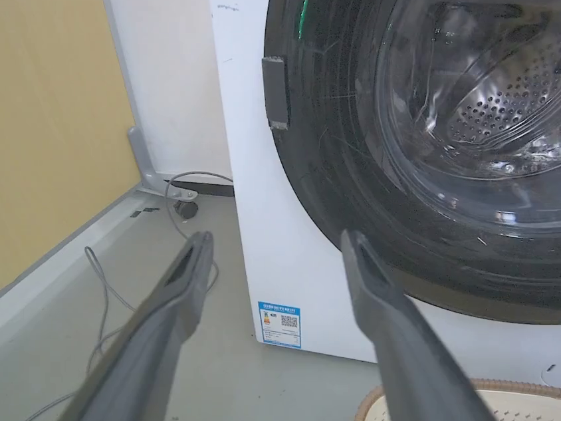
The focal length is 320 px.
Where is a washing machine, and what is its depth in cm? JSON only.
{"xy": [474, 124], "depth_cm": 34.9}
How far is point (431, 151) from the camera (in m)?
0.36
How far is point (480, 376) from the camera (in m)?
0.49
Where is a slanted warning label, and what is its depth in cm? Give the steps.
Location: (278, 316)
Endpoints: (261, 324), (300, 324)
Size in the image = 300 - 261 = 39 px
Real size ~ 6.8 cm
Distance = focal length * real size / size in the image = 320 * 6.8 / 39 = 55.8 cm
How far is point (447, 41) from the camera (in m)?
0.30
